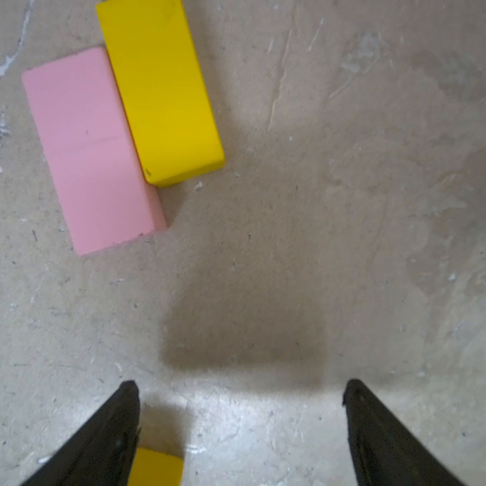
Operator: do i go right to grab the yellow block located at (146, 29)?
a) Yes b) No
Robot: b
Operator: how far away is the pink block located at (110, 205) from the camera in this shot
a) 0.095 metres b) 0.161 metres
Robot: a
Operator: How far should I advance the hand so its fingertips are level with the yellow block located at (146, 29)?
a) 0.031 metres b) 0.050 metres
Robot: b
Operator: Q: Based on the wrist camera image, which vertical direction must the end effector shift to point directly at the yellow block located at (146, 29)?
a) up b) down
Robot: a
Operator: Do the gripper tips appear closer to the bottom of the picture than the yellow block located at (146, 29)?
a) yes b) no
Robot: a
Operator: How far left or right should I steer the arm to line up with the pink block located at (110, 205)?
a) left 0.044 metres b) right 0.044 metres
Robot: a
